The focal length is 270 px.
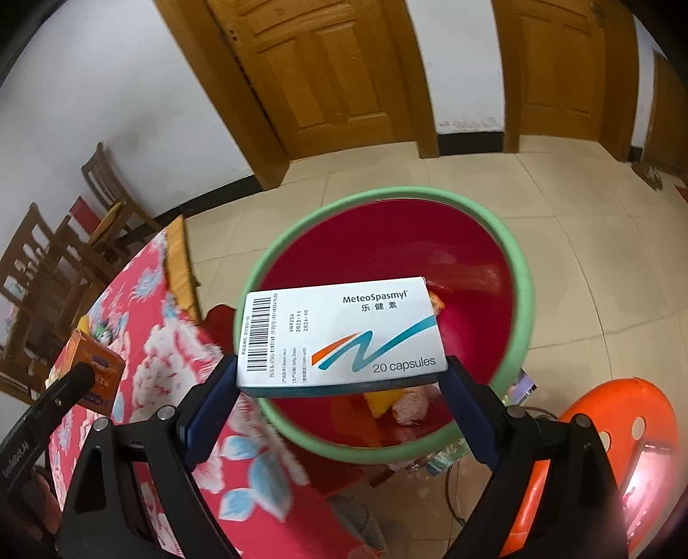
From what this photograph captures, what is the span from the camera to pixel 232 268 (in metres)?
1.148

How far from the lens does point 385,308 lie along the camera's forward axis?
0.117m

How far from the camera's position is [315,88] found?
3.643 feet

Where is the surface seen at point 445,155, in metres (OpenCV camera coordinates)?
(0.508, -0.636, 1.127)

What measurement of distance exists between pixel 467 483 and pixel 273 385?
64.2 cm

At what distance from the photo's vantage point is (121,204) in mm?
1326

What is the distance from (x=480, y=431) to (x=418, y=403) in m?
0.276

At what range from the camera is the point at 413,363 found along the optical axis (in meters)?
0.101

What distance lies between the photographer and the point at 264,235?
1197 mm

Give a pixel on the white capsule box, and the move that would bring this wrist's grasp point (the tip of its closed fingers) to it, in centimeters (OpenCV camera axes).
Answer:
(342,331), offset (-0.1, -1.7, -1.8)

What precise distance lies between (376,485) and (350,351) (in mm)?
615

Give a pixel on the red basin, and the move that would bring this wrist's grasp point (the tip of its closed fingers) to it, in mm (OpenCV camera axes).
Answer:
(522,275), offset (115, -42, 13)

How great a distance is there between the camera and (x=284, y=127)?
132.7 centimetres

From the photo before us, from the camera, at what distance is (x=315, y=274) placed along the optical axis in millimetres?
306

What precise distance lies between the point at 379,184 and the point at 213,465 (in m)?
1.186

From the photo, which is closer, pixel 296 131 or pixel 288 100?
pixel 288 100

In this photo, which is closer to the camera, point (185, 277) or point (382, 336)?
point (382, 336)

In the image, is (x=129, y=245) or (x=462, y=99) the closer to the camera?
(x=462, y=99)

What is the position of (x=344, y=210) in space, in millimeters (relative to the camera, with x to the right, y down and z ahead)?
(2, -78, 270)
